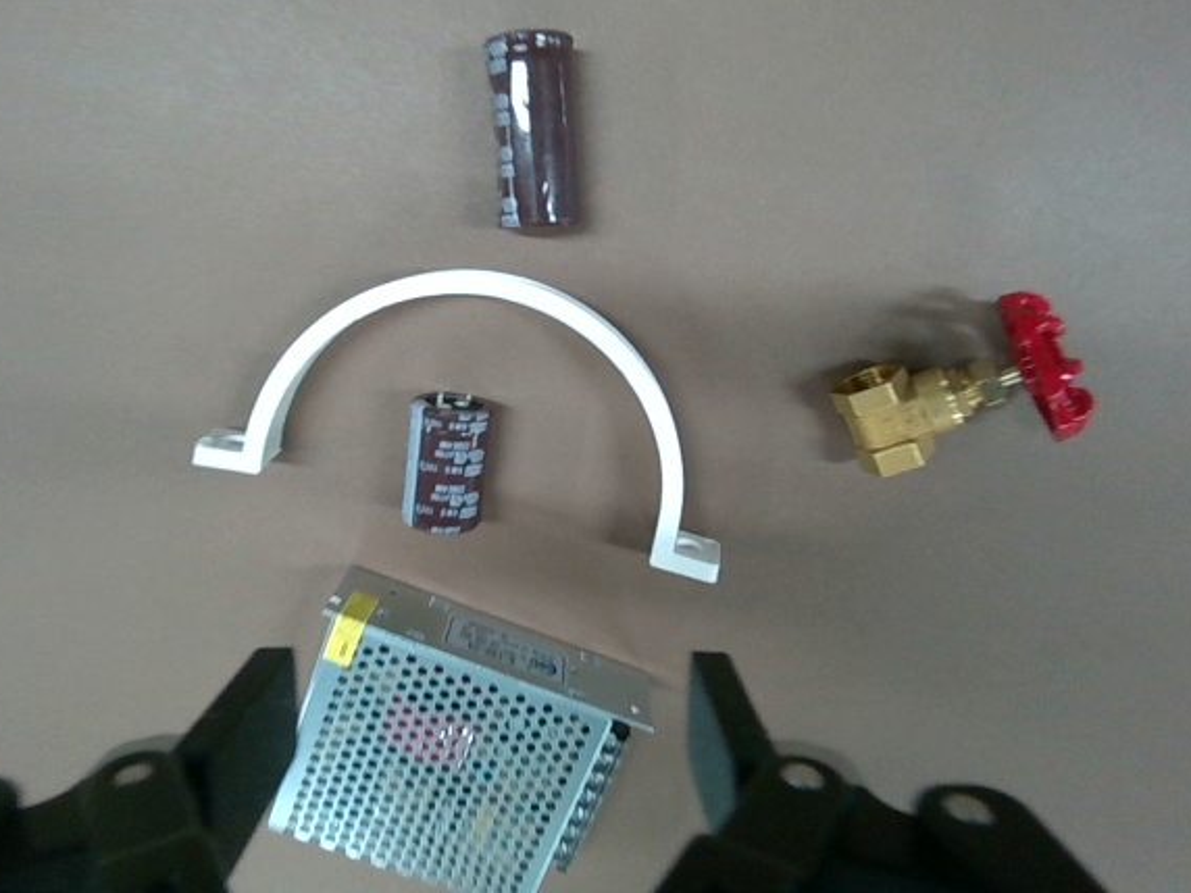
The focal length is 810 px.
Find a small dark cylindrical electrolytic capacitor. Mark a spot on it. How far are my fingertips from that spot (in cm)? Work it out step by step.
Where the fingertips would meet: pixel (491, 707), depth ≈ 16.4 cm
Small dark cylindrical electrolytic capacitor: pixel (527, 59), depth ≈ 25.7 cm
Forward = object depth - fingertip depth = 25.7 - 16.4 = 9.3 cm
Right of the fingertips ≈ 0.6 cm
Down from the fingertips ≈ -17.2 cm
Straight-line distance = √(forward² + right² + down²) = √(9.3² + 0.6² + (-17.2)²) = 19.6 cm
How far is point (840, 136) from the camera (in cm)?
28.1
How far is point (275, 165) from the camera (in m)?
0.292
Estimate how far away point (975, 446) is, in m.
0.303
